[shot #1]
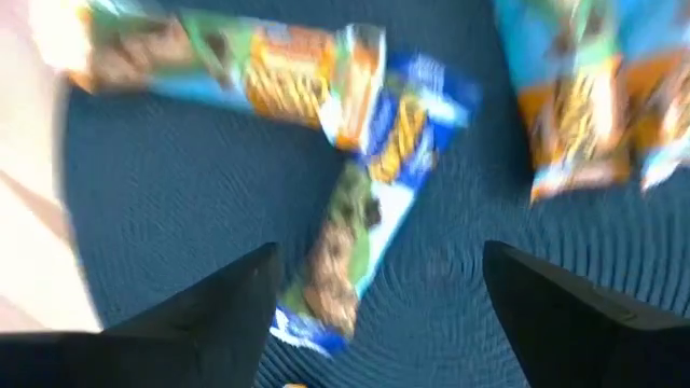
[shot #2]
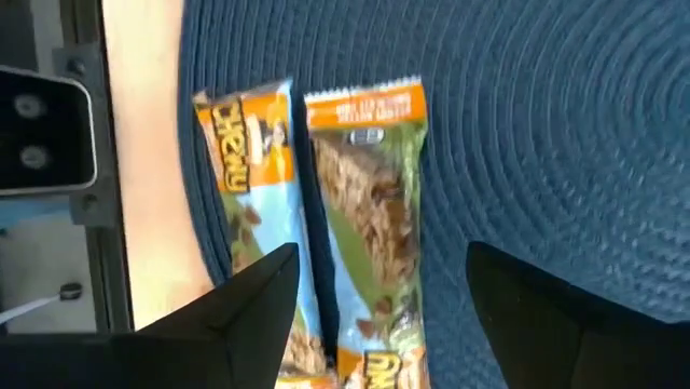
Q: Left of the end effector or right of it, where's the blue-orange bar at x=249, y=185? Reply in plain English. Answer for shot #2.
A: The answer is left.
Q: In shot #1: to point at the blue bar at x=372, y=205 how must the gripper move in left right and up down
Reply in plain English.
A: Translate 0.2 centimeters left and 0.2 centimeters up.
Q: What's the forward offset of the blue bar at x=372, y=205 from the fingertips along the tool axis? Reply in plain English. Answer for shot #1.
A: I'd say 3.4 centimeters.
